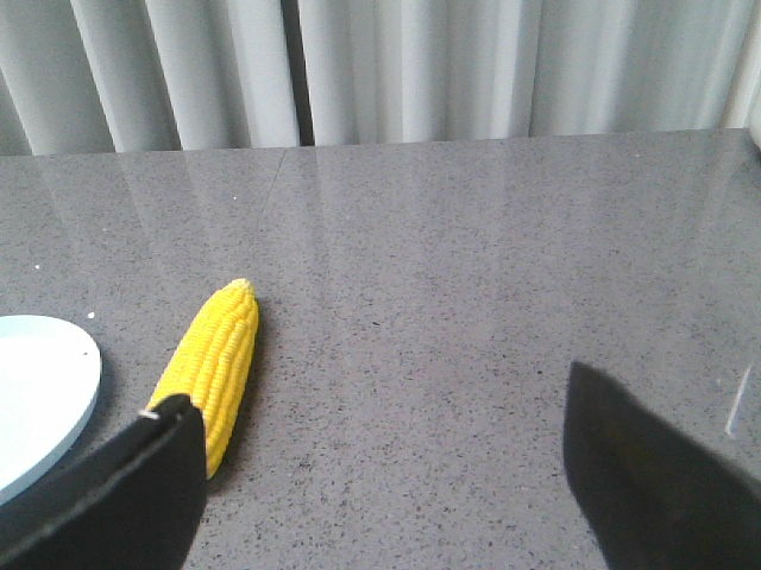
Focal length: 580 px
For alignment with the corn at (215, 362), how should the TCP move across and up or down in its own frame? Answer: Shift 10.4 cm left and 10.8 cm down.
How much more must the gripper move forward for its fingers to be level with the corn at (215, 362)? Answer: Around 21.9 cm forward.
